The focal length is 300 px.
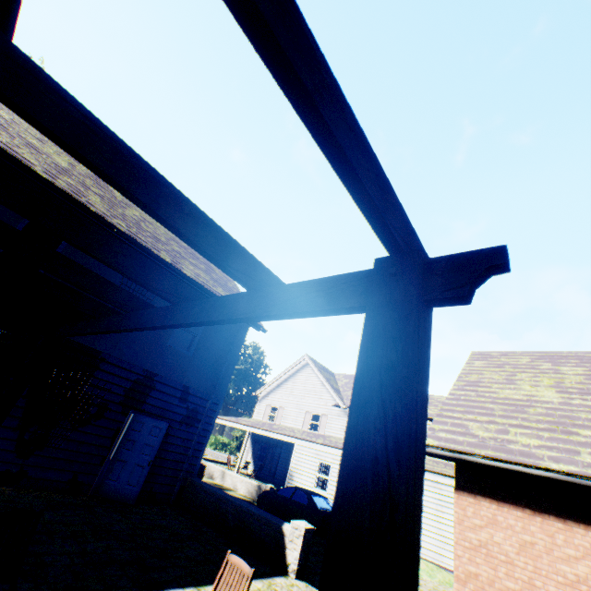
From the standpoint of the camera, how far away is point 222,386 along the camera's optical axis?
11.7 meters

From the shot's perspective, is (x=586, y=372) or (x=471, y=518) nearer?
(x=471, y=518)

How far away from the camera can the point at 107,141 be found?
107 centimetres

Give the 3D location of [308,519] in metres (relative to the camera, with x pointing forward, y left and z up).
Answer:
(12.62, -0.57, -9.56)

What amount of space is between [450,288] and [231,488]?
883 inches

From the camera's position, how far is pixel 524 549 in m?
4.95

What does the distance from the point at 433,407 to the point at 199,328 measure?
687 inches

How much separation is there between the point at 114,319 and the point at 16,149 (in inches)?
351

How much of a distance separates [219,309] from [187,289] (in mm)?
600

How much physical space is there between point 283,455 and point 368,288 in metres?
28.3

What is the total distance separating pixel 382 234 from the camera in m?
0.95

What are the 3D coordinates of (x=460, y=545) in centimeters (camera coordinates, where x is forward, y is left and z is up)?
(543, -303, -459)

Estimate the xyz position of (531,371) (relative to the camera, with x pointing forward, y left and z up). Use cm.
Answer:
(899, -718, -232)

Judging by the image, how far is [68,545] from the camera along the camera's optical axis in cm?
520

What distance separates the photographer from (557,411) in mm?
6691

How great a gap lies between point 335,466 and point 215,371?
1083 centimetres

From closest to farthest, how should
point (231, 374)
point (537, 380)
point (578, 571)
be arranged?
1. point (578, 571)
2. point (537, 380)
3. point (231, 374)

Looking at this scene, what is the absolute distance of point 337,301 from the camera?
1.14m

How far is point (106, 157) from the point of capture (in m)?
1.06

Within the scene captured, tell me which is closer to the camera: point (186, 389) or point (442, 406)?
point (442, 406)

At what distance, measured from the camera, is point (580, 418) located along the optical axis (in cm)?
628

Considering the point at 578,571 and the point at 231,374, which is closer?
the point at 578,571

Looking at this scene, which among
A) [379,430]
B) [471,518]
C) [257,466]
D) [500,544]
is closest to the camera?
[379,430]
